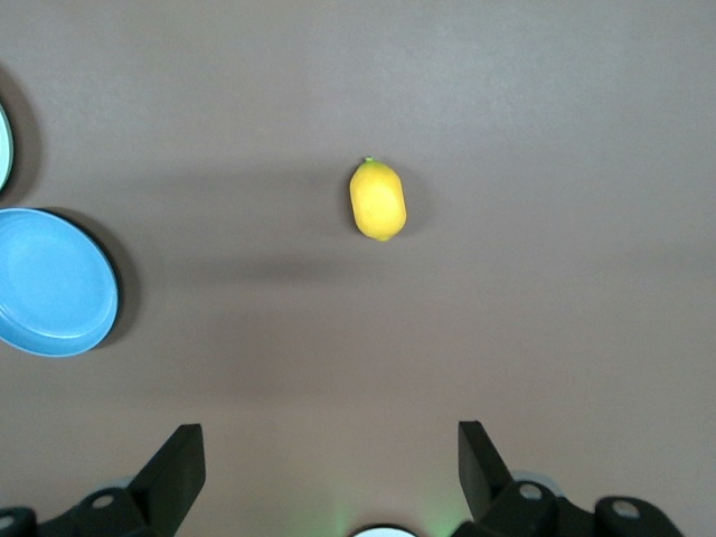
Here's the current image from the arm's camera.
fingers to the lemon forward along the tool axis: 0.30 m
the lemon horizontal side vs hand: right
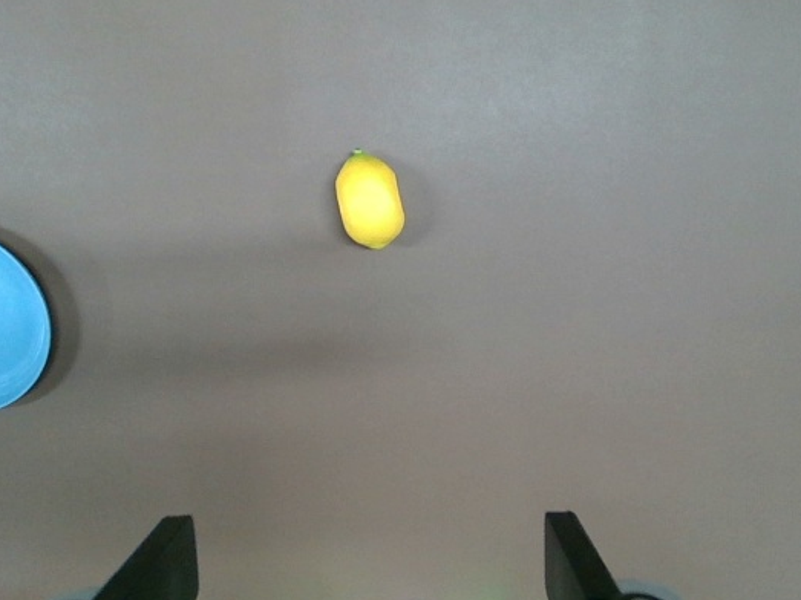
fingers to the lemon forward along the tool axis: 0.38 m
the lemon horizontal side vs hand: left
